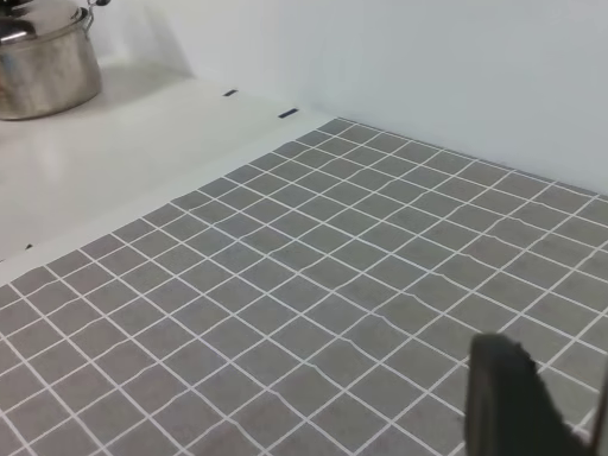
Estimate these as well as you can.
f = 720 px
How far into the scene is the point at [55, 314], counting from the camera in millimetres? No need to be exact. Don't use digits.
six hundred eighty-one millimetres
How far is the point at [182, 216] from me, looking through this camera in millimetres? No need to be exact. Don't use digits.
eight hundred thirteen millimetres
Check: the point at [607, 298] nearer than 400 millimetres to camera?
no
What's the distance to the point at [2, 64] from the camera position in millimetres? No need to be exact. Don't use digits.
one thousand one hundred twenty-nine millimetres
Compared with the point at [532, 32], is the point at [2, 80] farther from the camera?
yes
